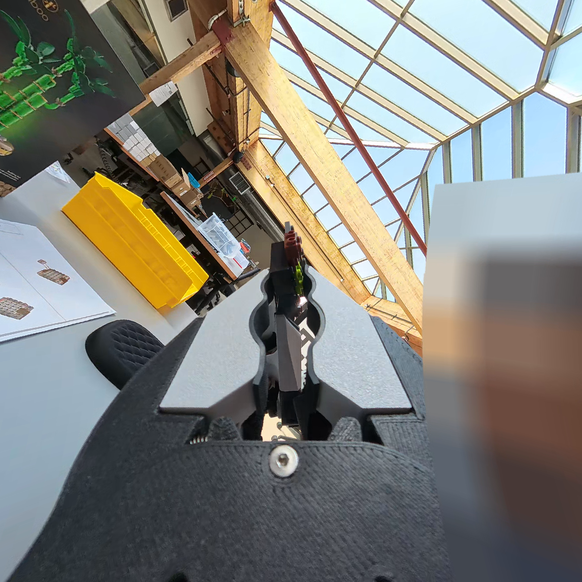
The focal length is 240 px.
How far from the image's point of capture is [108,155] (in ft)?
12.70

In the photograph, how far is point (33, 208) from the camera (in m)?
0.41

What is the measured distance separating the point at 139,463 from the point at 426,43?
19.655 feet

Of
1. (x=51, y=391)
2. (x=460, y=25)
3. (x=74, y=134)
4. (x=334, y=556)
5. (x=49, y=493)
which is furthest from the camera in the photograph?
(x=460, y=25)

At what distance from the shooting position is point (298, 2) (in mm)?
4047

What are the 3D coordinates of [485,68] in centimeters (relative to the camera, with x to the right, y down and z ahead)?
(311.4, -357.6, 391.7)

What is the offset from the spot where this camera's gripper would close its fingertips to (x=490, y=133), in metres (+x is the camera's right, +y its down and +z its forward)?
(3.849, -3.037, 4.569)

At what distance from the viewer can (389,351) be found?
80 millimetres

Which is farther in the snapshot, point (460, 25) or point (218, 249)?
point (460, 25)

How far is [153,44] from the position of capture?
4763mm

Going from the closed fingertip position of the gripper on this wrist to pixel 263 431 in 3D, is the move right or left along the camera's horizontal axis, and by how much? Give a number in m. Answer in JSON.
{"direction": "left", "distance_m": 0.060}

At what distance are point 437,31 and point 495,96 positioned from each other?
155.2 centimetres

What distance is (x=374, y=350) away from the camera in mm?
80

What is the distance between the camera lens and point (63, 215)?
476 millimetres

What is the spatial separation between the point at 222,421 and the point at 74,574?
0.03 meters

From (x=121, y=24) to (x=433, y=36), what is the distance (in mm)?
5119

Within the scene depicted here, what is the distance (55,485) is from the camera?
0.19 m

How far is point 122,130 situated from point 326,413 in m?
3.58

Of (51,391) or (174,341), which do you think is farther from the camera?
(51,391)

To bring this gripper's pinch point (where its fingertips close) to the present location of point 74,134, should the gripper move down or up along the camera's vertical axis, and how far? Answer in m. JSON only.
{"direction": "up", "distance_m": 0.214}

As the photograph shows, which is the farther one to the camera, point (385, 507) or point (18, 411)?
point (18, 411)

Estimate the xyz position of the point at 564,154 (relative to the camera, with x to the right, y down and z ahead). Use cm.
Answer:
(423.2, -211.0, 377.3)

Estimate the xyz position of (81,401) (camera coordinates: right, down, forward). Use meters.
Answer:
(-0.214, 0.114, 0.250)

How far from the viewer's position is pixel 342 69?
493.4cm

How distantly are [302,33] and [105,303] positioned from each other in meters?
6.38

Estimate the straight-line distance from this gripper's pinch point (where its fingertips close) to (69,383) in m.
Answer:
0.27

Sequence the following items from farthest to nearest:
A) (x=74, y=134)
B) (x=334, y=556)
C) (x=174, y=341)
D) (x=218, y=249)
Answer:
(x=218, y=249) > (x=74, y=134) > (x=174, y=341) > (x=334, y=556)
